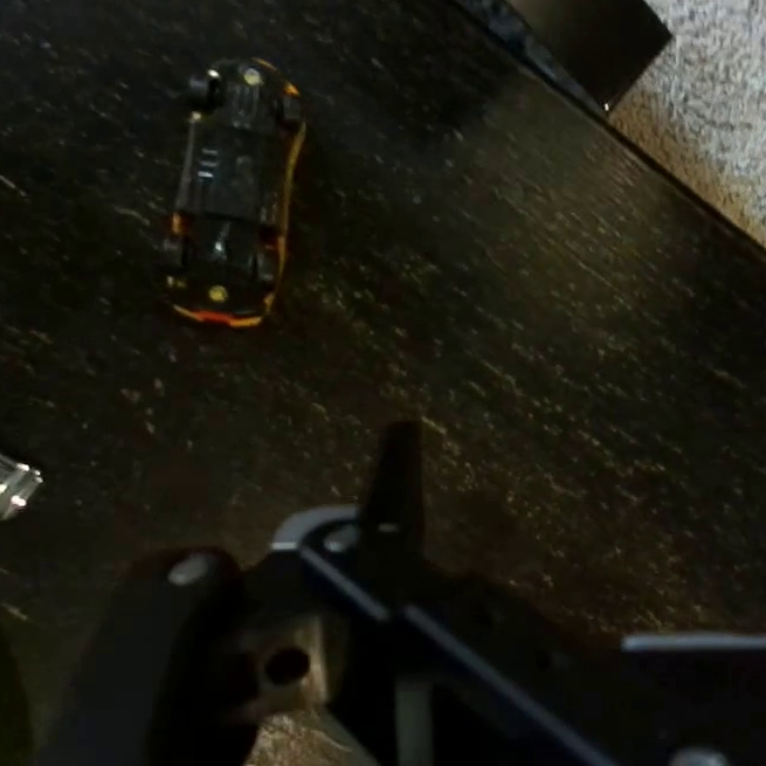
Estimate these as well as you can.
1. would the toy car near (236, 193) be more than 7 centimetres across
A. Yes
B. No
B
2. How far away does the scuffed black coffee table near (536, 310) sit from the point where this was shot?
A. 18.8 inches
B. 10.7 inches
B
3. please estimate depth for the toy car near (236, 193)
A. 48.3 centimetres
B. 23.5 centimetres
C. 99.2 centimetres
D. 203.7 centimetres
B
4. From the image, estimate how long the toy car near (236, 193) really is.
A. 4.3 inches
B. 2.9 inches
B
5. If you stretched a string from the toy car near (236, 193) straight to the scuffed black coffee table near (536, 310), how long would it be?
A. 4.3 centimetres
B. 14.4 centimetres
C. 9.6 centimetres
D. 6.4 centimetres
C
